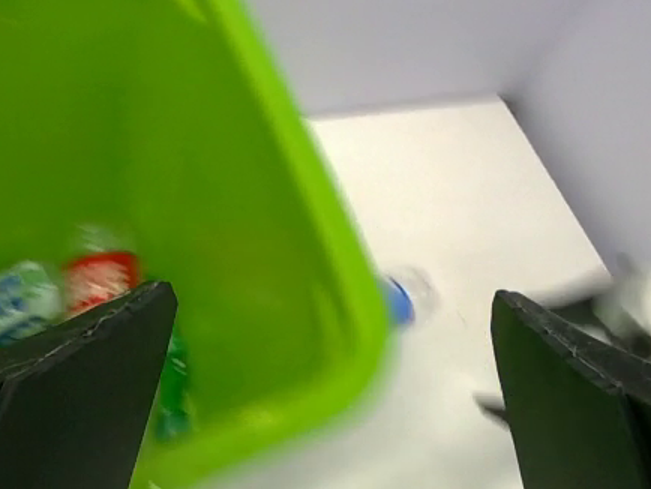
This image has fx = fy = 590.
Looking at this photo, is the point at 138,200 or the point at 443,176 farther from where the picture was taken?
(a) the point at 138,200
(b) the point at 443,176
b
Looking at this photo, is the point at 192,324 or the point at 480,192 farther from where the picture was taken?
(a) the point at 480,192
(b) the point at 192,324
a
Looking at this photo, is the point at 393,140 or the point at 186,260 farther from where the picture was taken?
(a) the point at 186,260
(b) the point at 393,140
b
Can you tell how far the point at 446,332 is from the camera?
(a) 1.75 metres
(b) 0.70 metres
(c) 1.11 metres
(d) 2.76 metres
b
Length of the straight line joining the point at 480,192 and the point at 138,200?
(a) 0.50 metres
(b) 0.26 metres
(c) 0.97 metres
a
